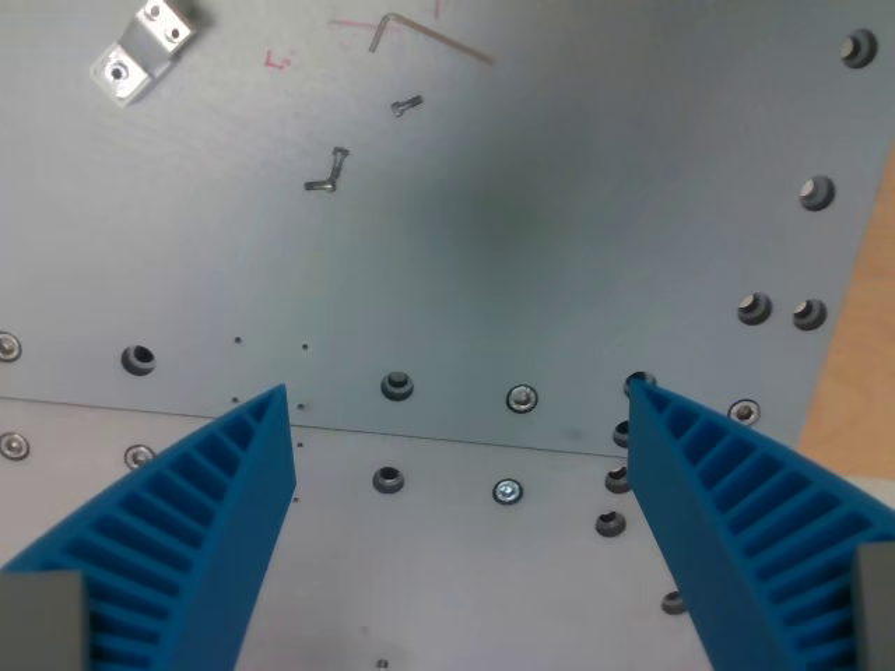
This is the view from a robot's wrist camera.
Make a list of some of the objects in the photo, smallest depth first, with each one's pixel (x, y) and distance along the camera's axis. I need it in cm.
1. metal bracket: [151, 38]; 37.2 cm
2. black rubber grommet: [860, 48]; 40.6 cm
3. black rubber grommet: [818, 192]; 42.9 cm
4. black rubber grommet: [754, 309]; 45.2 cm
5. small metal screw: [10, 347]; 45.3 cm
6. black rubber grommet: [810, 315]; 45.4 cm
7. black rubber grommet: [139, 359]; 45.8 cm
8. black rubber grommet: [395, 386]; 46.4 cm
9. small metal screw: [522, 399]; 46.8 cm
10. small metal screw: [746, 411]; 47.4 cm
11. small metal screw: [14, 446]; 47.5 cm
12. small metal screw: [136, 456]; 47.7 cm
13. black rubber grommet: [620, 434]; 48.1 cm
14. black rubber grommet: [388, 480]; 48.6 cm
15. black rubber grommet: [616, 481]; 48.8 cm
16. small metal screw: [509, 491]; 49.0 cm
17. black rubber grommet: [610, 524]; 49.9 cm
18. black rubber grommet: [671, 603]; 52.1 cm

